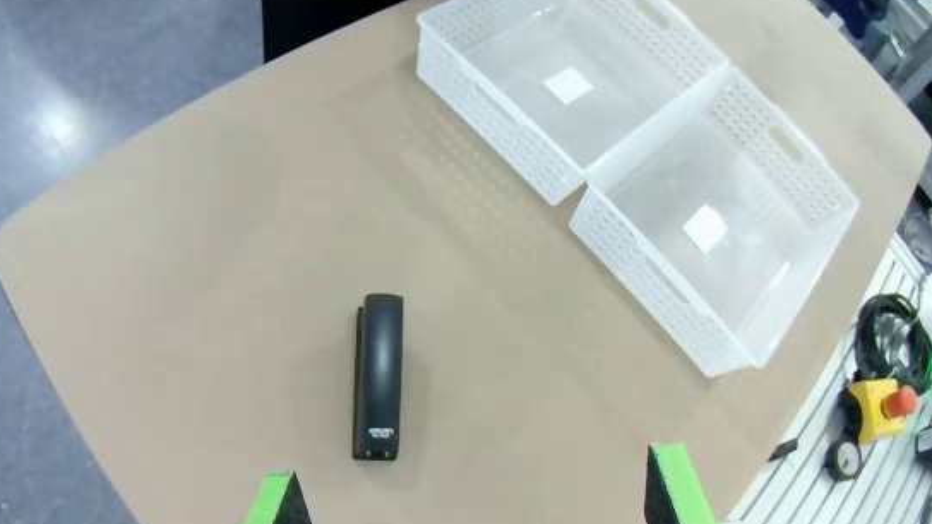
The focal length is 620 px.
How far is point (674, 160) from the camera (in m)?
0.614
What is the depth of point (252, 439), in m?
0.438
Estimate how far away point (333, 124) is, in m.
0.556
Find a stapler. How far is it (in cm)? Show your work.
Location: (379, 379)
Opposite edges: (375, 460), (380, 294)
Apparent size = sqrt((380 - 375)^2 + (460 - 294)^2) = 166 px
Real size ≈ 11.6 cm
Depth = focal length * real size / apparent size = 620 * 11.6 / 166 = 43.3 cm
